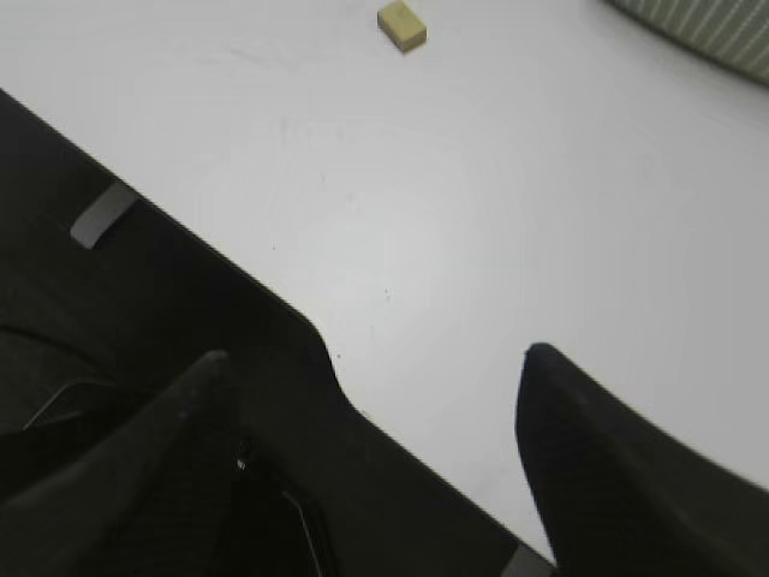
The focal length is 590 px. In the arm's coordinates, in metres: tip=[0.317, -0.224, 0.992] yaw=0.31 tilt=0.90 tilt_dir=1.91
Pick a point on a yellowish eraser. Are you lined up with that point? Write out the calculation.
Yellowish eraser: at (397, 18)
Where the gripper would land, going straight down: (389, 547)
Offset right in the image ~ 0.012 m
Offset up in the image ~ 0.311 m
Image right, in the arm's axes = (cos(yaw), sin(yaw)) = (cos(0.31), sin(0.31)) = (0.952, 0.305)
Image up, in the arm's axes = (-sin(yaw), cos(yaw)) = (-0.305, 0.952)
Move = offset right * image right + offset up * image up = 0.012 * (0.952, 0.305) + 0.311 * (-0.305, 0.952) = (-0.083, 0.300) m
Target = tip + move = (0.317, -0.224) + (-0.083, 0.300) = (0.234, 0.076) m
Distance to move = sqrt((-0.083)**2 + 0.300**2) = 0.311 m
Lined up (within 0.02 m)? 0.311 >= 0.02, so no
